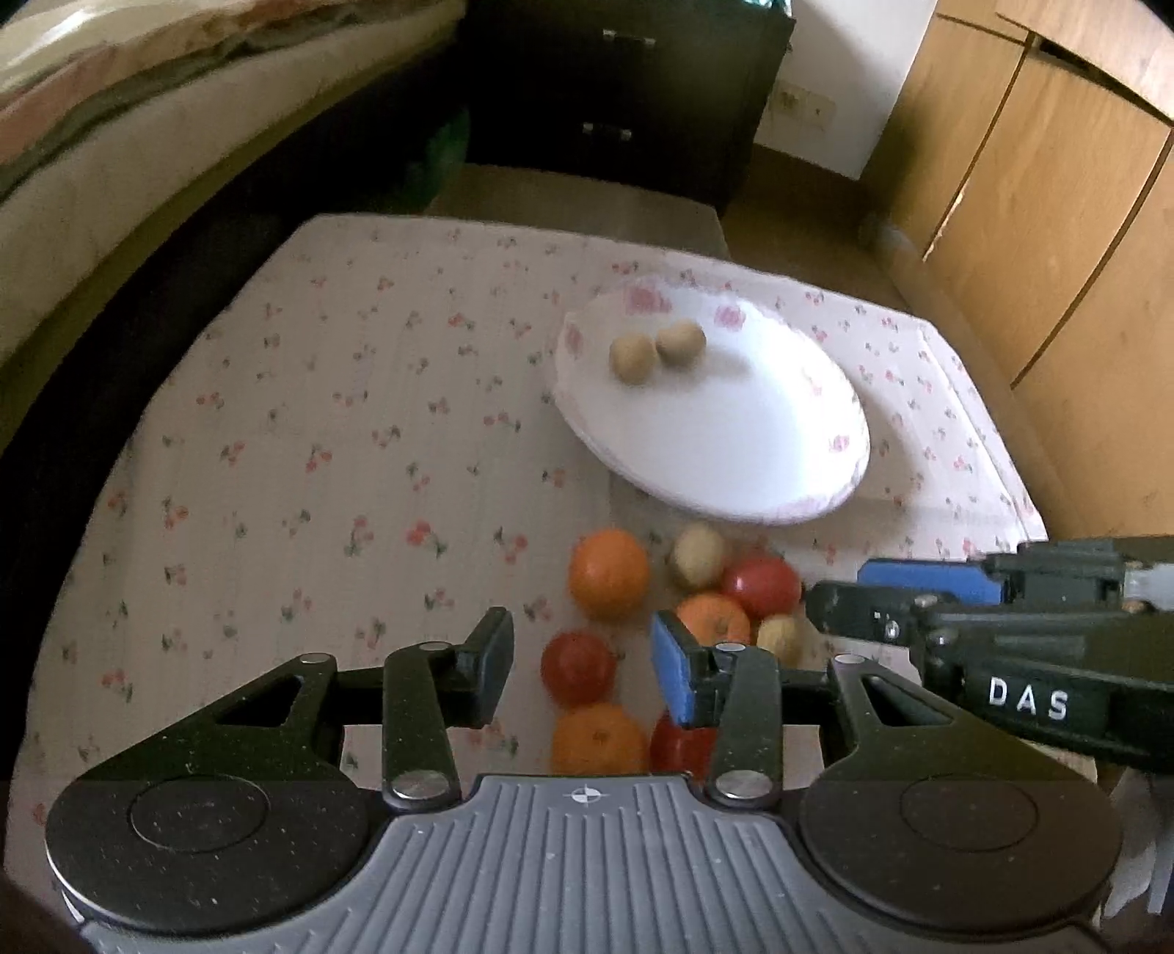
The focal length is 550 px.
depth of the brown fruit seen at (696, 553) 0.229 meters.
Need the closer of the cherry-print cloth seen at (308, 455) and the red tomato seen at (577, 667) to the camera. The red tomato.
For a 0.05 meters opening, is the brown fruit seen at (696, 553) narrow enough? Yes.
